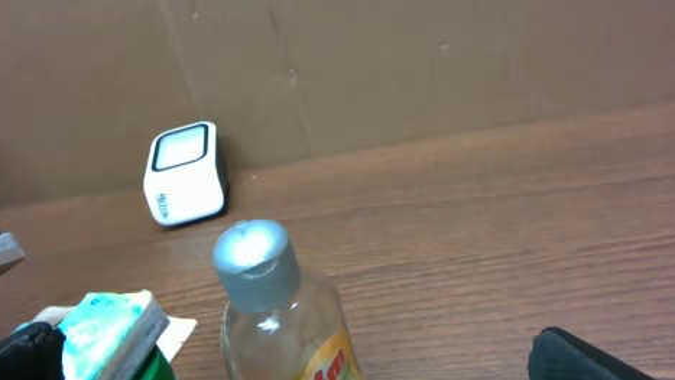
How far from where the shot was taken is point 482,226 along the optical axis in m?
0.43

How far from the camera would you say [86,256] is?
1.809 feet

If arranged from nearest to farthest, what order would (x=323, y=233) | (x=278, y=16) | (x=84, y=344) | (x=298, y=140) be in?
(x=84, y=344) → (x=323, y=233) → (x=278, y=16) → (x=298, y=140)

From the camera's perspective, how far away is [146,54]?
614mm

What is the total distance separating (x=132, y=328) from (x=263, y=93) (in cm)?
43.3

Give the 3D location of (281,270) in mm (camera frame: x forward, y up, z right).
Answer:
(177, -30, -21)

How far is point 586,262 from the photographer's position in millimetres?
362

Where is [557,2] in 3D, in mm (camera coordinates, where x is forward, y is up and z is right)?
(520, 206, 240)

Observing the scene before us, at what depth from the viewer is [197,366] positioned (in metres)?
0.35

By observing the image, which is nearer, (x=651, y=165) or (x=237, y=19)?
(x=651, y=165)

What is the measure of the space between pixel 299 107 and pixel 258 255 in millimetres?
471

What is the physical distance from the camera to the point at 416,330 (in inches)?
13.41

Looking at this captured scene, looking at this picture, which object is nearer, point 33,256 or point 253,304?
point 253,304

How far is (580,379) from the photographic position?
0.270 feet

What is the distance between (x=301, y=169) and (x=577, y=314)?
1.265ft

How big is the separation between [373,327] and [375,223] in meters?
0.14

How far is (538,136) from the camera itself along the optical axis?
1.820 ft

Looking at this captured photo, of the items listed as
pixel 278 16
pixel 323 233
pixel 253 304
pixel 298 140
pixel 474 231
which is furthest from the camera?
pixel 298 140

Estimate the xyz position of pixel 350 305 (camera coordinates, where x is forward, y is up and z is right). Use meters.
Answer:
(0.378, -0.092, 0.010)

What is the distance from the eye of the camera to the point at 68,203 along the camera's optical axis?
72.8 centimetres

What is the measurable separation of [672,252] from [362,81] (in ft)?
1.21

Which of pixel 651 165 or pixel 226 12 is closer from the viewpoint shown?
pixel 651 165

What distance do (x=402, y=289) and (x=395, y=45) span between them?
31.6cm
